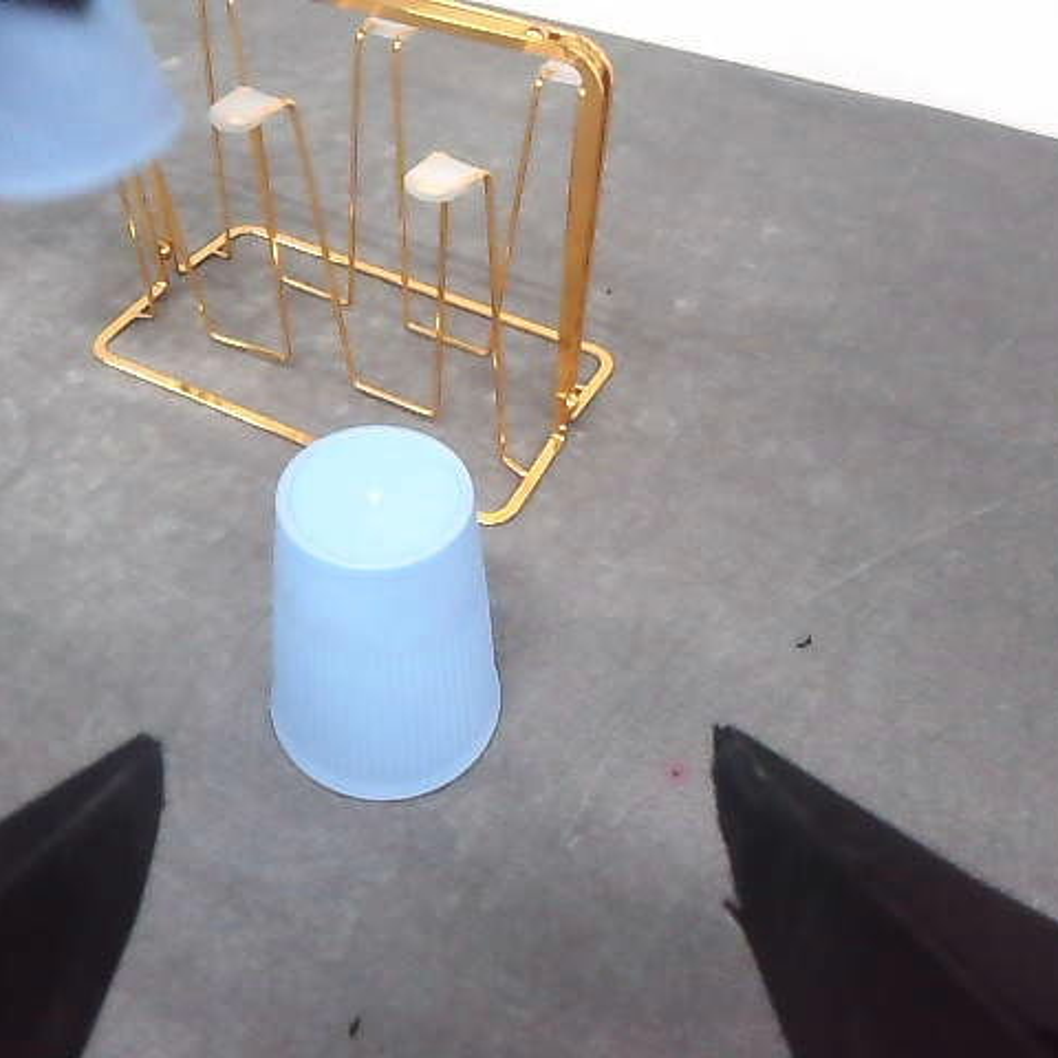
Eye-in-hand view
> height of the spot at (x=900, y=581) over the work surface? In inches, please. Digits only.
0.0
